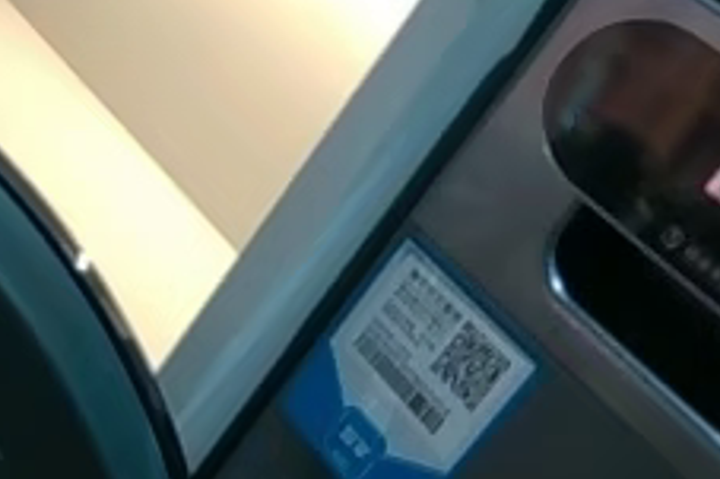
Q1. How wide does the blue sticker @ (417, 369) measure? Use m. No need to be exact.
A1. 0.06 meters.

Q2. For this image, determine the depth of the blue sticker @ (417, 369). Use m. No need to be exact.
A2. 0.38 meters.

